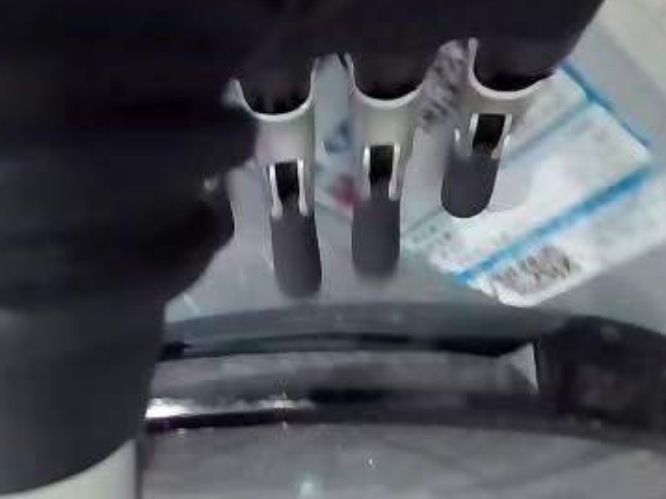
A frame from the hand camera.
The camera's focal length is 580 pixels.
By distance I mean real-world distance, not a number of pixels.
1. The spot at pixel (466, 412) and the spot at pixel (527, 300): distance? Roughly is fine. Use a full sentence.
The spot at pixel (466, 412) and the spot at pixel (527, 300) sit about 2 in from each other.
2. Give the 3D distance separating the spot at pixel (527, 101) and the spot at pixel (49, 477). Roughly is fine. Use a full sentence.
distance from the spot at pixel (527, 101) to the spot at pixel (49, 477) is roughly 4 in
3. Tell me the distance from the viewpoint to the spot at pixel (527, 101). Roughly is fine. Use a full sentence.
The estimated depth of the spot at pixel (527, 101) from the camera is 5 in.
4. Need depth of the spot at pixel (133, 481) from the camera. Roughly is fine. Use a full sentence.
The spot at pixel (133, 481) sits 3 in from the camera.
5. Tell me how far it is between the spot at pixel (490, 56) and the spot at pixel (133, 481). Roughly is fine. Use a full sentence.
The 3D distance between the spot at pixel (490, 56) and the spot at pixel (133, 481) comes to 4 in.
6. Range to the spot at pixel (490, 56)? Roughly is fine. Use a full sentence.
The distance between the lens and the spot at pixel (490, 56) is 4 in.
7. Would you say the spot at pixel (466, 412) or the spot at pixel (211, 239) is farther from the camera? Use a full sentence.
Comparing how far the spot at pixel (466, 412) and the spot at pixel (211, 239) are from the camera, the farther is the spot at pixel (466, 412).
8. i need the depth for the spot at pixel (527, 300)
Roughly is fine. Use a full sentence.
From where the picture was taken, the spot at pixel (527, 300) is about 8 in away.
